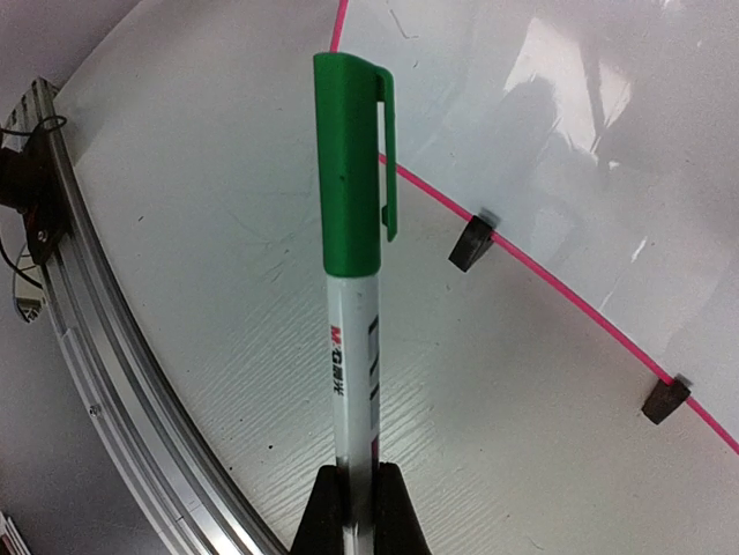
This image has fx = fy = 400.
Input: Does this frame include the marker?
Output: yes
